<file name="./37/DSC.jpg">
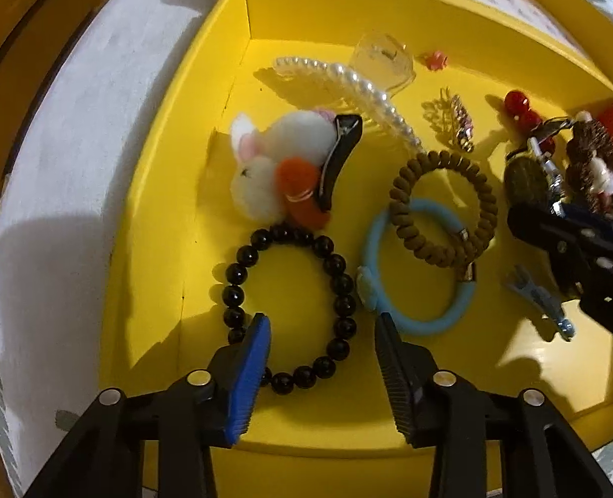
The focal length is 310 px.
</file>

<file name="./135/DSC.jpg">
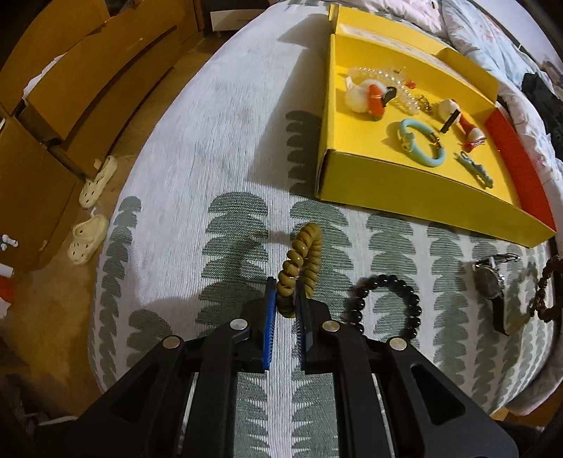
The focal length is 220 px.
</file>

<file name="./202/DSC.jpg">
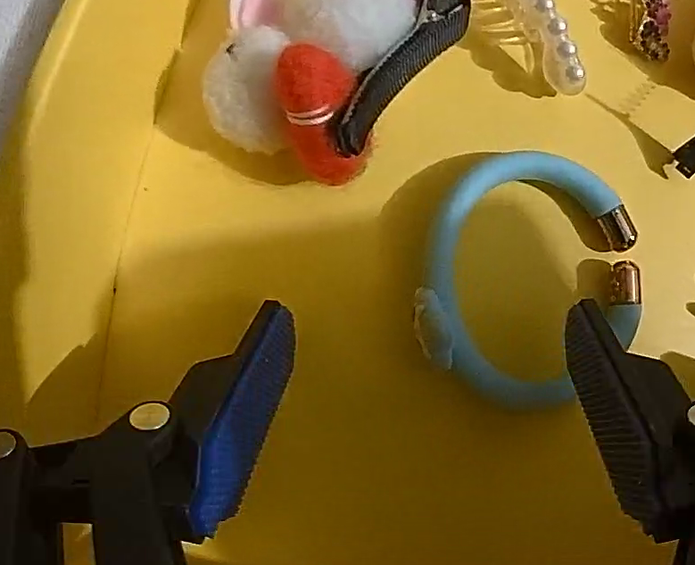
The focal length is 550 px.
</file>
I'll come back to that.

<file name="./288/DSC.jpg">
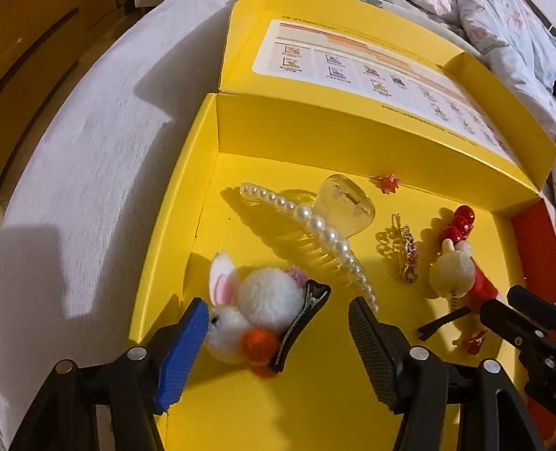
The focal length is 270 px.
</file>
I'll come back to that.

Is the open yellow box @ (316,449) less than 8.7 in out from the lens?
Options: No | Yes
Yes
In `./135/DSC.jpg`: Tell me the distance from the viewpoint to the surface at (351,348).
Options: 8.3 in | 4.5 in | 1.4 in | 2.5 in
2.5 in
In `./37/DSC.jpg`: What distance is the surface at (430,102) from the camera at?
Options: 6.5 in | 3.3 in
6.5 in
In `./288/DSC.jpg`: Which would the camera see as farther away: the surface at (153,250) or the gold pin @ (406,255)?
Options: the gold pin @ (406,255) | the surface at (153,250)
the gold pin @ (406,255)
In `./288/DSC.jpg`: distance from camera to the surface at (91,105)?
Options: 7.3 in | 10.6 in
7.3 in
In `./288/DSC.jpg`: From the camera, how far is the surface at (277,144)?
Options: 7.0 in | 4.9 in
7.0 in
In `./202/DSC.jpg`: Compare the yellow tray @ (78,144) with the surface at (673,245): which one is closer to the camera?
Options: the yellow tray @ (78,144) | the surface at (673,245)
the yellow tray @ (78,144)
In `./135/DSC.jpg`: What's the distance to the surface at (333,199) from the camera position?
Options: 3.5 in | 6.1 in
6.1 in
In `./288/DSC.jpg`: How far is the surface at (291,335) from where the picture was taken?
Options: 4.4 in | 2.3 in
4.4 in
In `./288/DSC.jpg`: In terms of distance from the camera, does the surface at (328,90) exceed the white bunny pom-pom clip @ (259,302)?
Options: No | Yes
Yes
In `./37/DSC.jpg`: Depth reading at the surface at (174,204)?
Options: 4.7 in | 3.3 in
4.7 in
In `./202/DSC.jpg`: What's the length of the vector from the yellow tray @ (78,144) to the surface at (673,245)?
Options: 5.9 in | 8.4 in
5.9 in
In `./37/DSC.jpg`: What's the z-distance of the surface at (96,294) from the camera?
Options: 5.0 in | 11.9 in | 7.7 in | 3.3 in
5.0 in
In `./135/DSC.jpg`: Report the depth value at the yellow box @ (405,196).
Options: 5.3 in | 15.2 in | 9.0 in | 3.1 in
5.3 in
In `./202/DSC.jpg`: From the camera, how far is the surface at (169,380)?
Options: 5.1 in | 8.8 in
5.1 in
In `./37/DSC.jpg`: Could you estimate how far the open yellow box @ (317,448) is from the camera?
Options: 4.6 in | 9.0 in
4.6 in
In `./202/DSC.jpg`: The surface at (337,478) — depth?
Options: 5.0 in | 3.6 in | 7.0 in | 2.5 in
5.0 in
